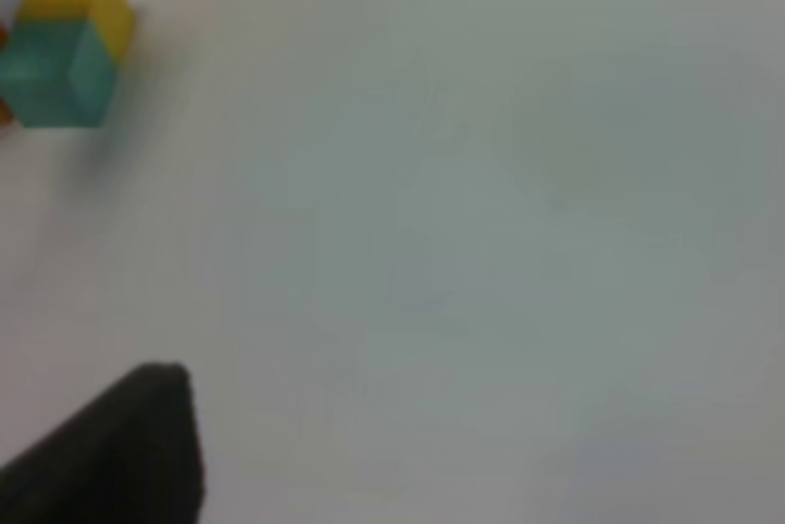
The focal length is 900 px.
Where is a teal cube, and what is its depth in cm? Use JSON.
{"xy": [57, 69], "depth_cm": 41.1}
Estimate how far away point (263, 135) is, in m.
0.42
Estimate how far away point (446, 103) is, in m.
0.43
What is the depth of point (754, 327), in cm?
34.9
